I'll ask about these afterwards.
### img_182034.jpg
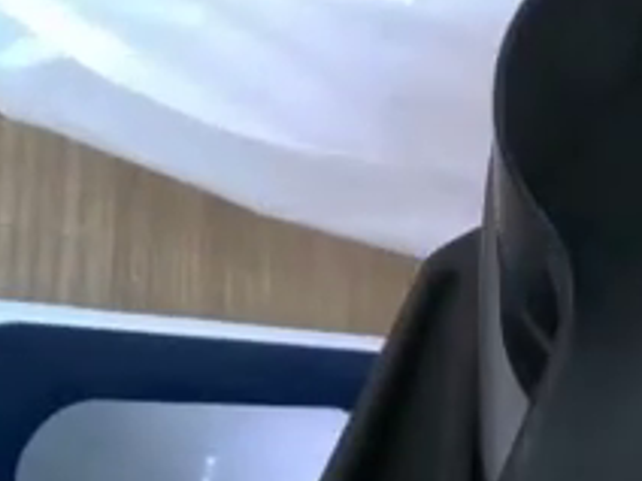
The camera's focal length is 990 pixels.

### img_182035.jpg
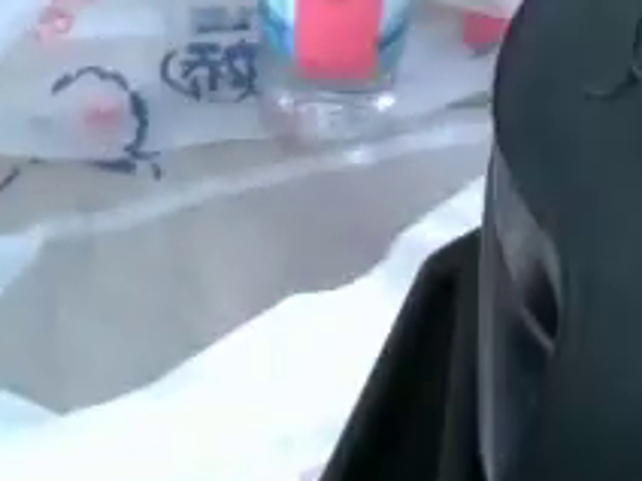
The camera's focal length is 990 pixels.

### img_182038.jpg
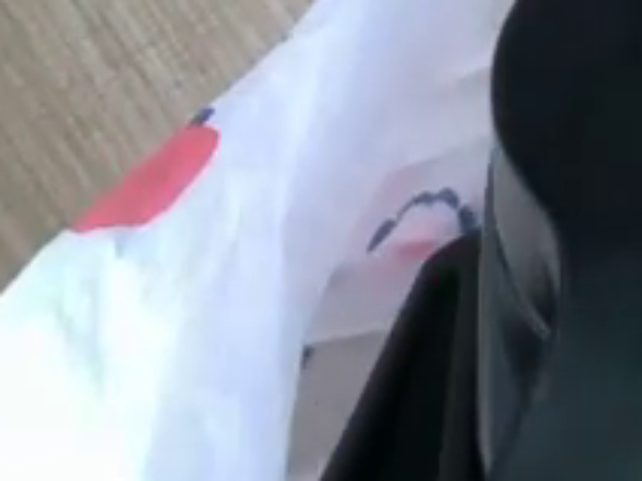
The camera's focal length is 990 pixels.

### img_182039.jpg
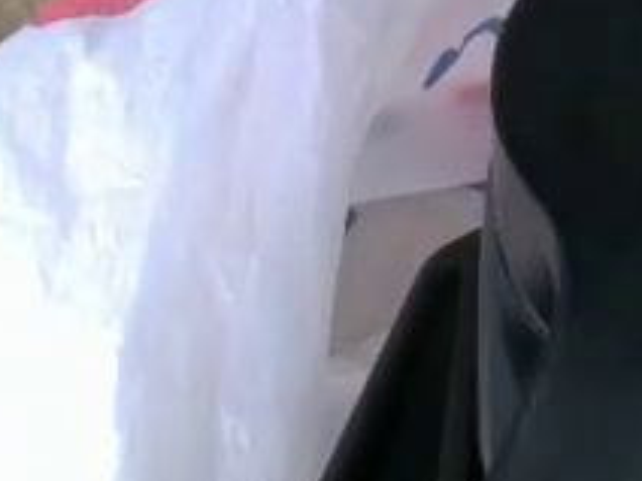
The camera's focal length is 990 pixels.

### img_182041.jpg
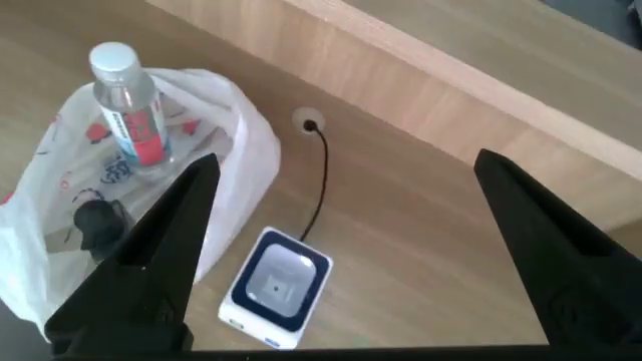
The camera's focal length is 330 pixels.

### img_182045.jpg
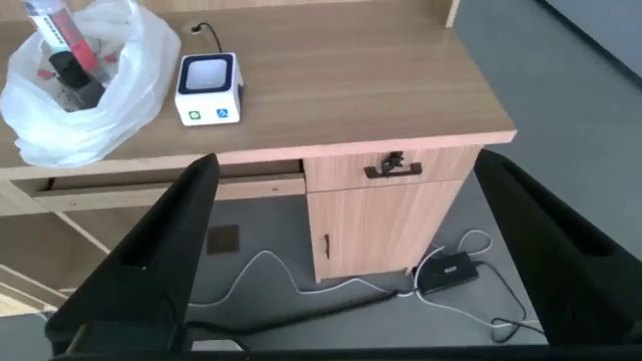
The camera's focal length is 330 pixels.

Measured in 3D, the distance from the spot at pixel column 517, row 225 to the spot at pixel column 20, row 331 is 122.1cm.
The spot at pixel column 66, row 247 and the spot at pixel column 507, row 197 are 110.8cm apart.
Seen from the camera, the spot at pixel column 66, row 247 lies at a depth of 89.3cm.
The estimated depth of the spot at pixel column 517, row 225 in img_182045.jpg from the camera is 9.8cm.
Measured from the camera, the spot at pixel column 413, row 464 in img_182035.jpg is 8.8cm away.
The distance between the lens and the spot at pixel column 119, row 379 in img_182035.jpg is 38.8cm.
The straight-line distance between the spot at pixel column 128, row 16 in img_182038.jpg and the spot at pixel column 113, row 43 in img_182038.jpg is 0.9cm.
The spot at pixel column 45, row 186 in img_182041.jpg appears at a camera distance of 33.2cm.
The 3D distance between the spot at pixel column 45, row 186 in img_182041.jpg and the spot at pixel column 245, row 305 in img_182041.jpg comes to 24.1cm.
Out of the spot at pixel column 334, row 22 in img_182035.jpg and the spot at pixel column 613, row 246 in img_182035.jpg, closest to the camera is the spot at pixel column 613, row 246 in img_182035.jpg.
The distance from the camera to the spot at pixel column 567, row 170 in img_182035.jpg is 6.3cm.
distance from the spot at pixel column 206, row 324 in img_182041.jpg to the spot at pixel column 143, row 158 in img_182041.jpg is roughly 21.7cm
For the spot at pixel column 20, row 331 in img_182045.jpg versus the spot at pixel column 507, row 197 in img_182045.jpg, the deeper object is the spot at pixel column 20, row 331 in img_182045.jpg.
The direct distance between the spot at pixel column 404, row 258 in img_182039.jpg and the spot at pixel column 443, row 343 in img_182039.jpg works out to 12.3cm.
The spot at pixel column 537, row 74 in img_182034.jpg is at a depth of 6.4cm.
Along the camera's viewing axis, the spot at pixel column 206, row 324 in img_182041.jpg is 39.3cm out.
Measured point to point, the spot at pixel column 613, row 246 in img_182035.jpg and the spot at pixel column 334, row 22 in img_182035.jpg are 31.7cm apart.
